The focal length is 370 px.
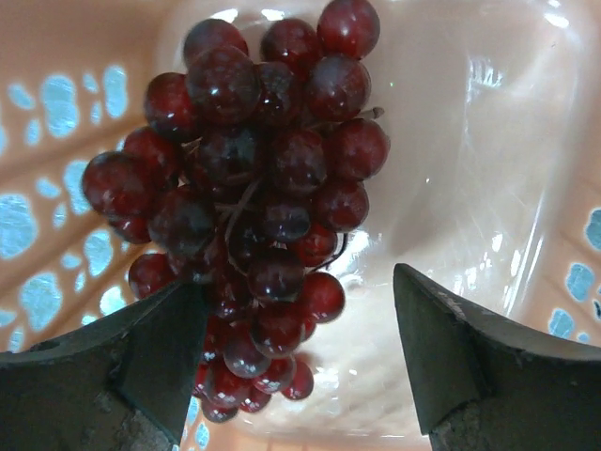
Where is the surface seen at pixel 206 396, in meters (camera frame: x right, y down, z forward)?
(-0.038, 0.064, 0.137)

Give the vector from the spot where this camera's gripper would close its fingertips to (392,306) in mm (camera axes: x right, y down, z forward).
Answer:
(43, 20, 25)

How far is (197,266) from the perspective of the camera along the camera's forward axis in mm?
113

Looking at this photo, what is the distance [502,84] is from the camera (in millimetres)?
124

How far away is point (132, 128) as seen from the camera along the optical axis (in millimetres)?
121

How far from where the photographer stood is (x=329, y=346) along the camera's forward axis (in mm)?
190

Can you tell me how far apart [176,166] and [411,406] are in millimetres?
185

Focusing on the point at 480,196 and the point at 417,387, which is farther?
the point at 480,196

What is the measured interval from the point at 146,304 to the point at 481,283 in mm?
139

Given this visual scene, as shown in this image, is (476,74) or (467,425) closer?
(467,425)

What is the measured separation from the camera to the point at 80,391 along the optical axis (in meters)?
0.06

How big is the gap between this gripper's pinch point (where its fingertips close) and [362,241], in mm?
31

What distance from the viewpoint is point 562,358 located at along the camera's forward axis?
54 millimetres

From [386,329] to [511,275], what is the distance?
0.06 m

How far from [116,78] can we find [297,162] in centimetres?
6.0

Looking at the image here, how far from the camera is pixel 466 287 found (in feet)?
0.55

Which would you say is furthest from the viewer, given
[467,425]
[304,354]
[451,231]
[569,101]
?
[304,354]

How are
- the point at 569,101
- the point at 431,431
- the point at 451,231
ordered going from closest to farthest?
the point at 431,431 < the point at 569,101 < the point at 451,231

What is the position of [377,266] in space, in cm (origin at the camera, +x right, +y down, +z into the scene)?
(3.2, 1.9, 16.4)

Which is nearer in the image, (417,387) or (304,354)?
(417,387)

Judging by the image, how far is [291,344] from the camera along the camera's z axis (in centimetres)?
12.2

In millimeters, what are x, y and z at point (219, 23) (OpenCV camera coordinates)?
(-27, -62, 111)

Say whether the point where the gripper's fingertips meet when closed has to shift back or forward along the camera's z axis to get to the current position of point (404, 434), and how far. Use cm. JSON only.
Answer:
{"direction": "forward", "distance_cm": 7.2}

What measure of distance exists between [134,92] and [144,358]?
83 mm

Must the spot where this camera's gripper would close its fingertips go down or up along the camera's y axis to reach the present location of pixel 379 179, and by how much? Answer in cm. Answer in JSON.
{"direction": "up", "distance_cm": 3.7}

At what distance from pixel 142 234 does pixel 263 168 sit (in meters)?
0.04

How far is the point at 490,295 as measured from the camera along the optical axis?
167 millimetres
